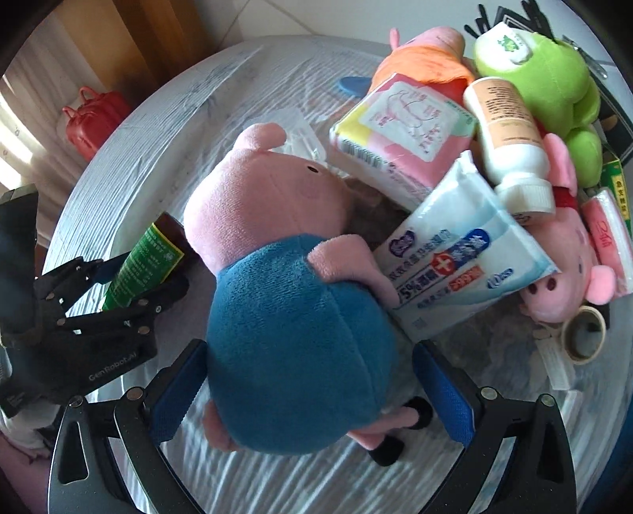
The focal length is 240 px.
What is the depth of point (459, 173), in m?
0.086
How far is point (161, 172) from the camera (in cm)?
22.6
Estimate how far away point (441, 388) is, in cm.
7.9
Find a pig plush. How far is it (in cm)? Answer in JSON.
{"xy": [302, 346], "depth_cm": 8.5}
